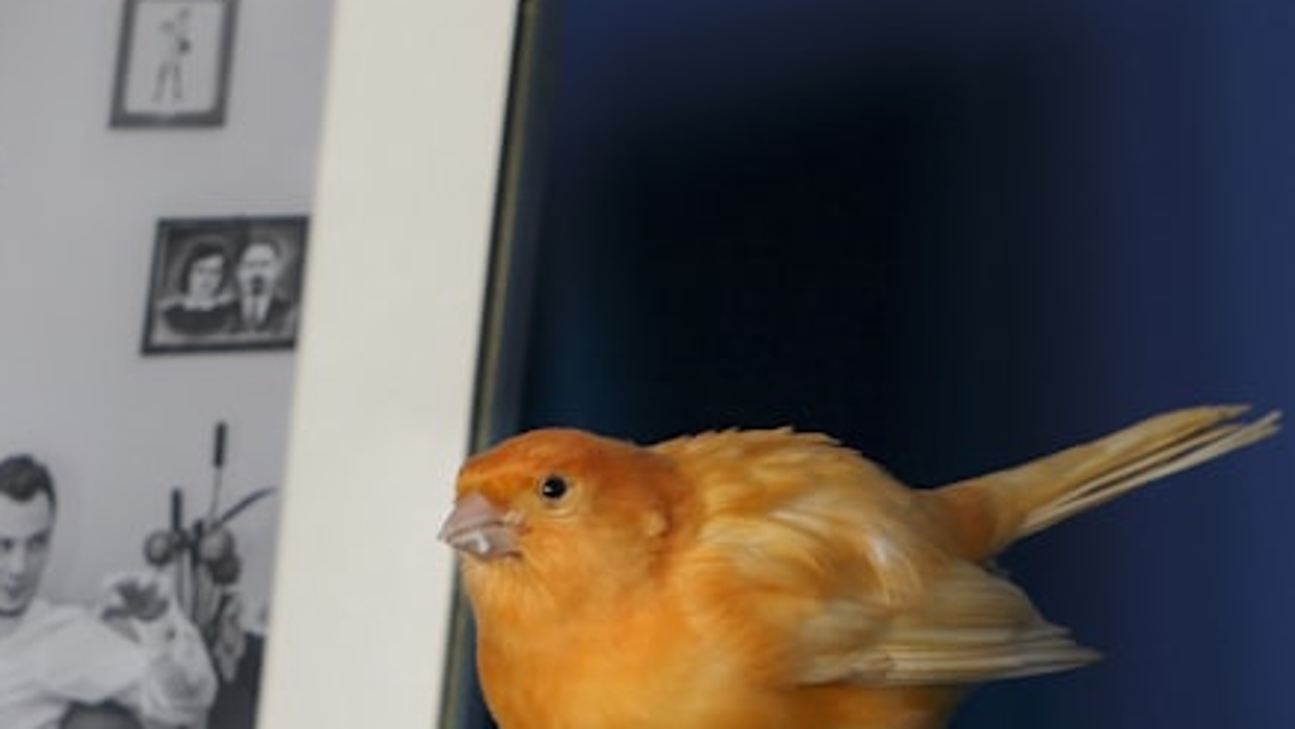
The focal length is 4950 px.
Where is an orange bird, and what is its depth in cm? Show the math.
Location: (763, 617)
Opposite edges: (484, 683), (1278, 428)
Span in the image = √((1278 − 484)² + (683 − 428)²) = 834 px
True span ≈ 11.8 cm
Depth = focal length × true span / span in the image = 4950 × 11.8 / 834 = 70.0 cm
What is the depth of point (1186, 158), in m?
0.789
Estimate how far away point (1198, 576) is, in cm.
78.2
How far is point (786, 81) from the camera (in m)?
0.839
